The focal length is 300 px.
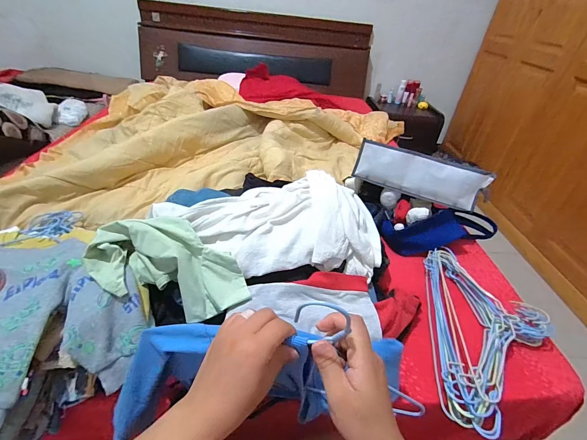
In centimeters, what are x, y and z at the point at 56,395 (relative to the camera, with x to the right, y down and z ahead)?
(-36.5, 27.0, 46.5)

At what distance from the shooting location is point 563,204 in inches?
59.76

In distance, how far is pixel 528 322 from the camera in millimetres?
636

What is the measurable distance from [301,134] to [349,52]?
119.3 centimetres

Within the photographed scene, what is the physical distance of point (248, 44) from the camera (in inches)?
89.28

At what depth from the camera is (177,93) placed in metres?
1.29

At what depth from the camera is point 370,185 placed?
960 mm

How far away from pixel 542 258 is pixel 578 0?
1302mm

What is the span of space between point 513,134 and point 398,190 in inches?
56.23

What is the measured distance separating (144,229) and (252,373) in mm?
339

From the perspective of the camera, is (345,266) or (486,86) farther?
(486,86)

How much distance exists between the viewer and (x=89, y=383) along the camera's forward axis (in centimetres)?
47.1

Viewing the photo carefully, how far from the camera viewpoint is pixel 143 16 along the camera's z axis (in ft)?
6.82

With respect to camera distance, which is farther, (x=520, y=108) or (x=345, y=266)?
(x=520, y=108)

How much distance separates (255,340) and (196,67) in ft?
7.48

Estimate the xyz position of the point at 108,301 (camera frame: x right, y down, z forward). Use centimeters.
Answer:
(-28.6, 12.6, 46.6)

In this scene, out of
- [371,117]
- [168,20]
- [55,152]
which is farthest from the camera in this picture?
[168,20]

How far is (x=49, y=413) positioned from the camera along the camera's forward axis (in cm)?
46.9

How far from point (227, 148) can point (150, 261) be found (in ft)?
2.89

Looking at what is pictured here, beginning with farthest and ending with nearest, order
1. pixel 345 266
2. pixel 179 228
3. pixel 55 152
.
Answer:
pixel 55 152 > pixel 345 266 > pixel 179 228

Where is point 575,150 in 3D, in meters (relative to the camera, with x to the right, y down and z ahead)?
(1.361, -0.337, 1.454)

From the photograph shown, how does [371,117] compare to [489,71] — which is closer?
[371,117]

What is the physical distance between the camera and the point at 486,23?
2.10 metres
